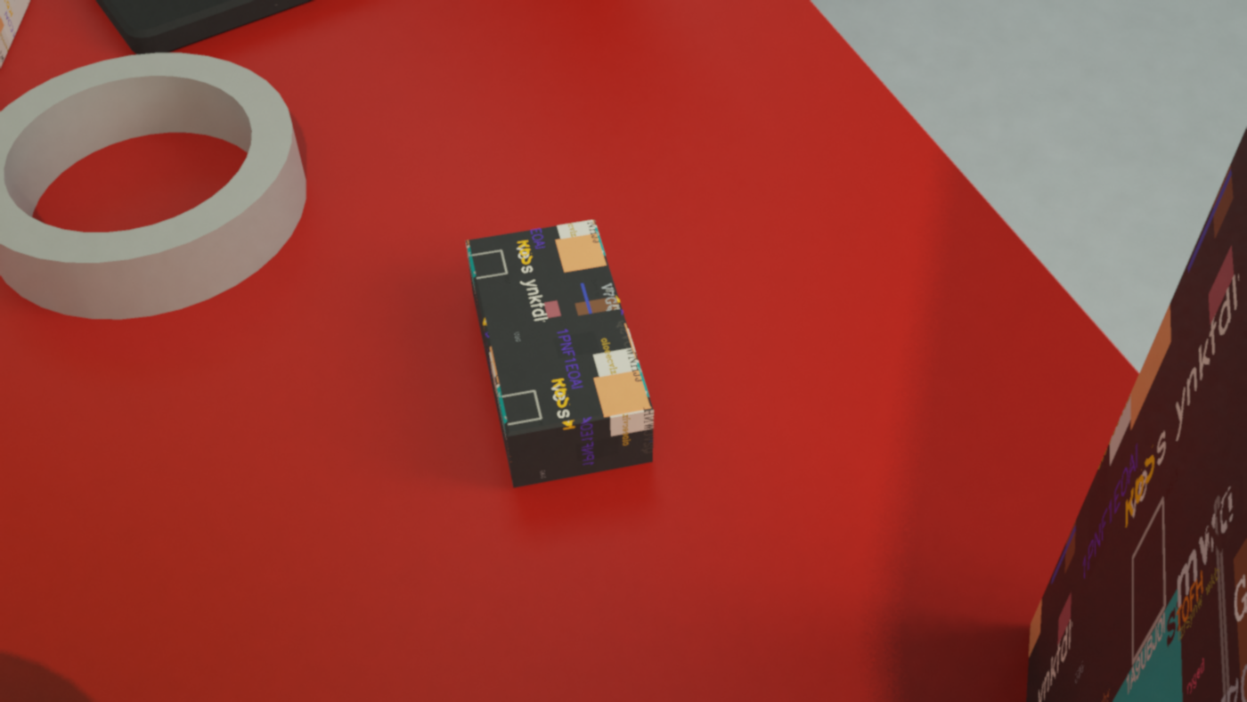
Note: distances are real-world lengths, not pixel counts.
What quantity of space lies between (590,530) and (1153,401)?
156mm

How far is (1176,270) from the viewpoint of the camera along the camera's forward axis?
173.4cm

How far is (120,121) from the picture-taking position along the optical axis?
45.3 centimetres

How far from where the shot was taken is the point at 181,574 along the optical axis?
0.343 meters

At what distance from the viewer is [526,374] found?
1.164 feet

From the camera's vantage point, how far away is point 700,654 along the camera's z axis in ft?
1.071

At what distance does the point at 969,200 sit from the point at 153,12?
30.0 cm

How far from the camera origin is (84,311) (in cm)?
40.1

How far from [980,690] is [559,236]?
17.1cm

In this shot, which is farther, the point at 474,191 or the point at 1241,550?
the point at 474,191

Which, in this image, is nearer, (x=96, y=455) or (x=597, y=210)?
(x=96, y=455)

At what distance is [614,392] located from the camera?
350 millimetres

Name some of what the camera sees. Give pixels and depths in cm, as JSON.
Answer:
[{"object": "box", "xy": [559, 354], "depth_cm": 36.0}]

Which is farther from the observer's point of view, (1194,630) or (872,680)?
(872,680)

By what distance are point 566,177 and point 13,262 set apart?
172mm

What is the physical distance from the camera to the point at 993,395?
380mm

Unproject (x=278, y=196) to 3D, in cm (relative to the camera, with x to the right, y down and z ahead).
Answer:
(-10.7, -4.8, 41.3)

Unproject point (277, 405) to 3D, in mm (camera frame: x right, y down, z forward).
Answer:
(-99, 16, 380)
